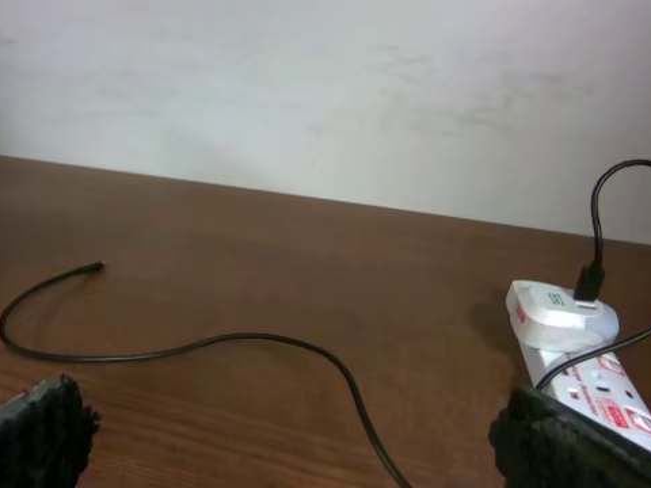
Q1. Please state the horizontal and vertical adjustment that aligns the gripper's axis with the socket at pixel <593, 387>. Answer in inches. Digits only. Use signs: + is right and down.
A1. [+8, +6]

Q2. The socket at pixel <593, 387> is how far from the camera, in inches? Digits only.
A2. 12

